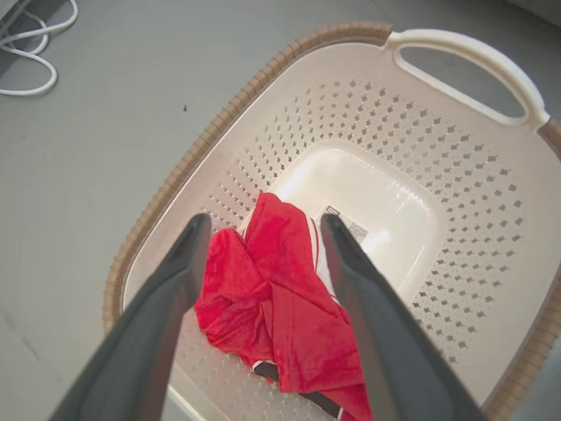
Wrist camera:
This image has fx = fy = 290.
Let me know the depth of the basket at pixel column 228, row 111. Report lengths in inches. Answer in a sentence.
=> In this image, the depth of the basket at pixel column 228, row 111 is roughly 7.8 inches.
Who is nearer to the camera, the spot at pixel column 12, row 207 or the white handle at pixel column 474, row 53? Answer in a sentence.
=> In the comparison between the spot at pixel column 12, row 207 and the white handle at pixel column 474, row 53, the closer to the camera is the white handle at pixel column 474, row 53.
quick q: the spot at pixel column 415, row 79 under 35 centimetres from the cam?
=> yes
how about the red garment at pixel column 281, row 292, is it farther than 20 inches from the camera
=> no
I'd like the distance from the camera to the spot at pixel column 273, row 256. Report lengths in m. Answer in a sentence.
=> Seen from the camera, the spot at pixel column 273, row 256 lies at a depth of 0.274 metres.
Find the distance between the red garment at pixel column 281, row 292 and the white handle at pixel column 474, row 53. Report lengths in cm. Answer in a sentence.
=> The Euclidean distance from the red garment at pixel column 281, row 292 to the white handle at pixel column 474, row 53 measures 22.1 centimetres.
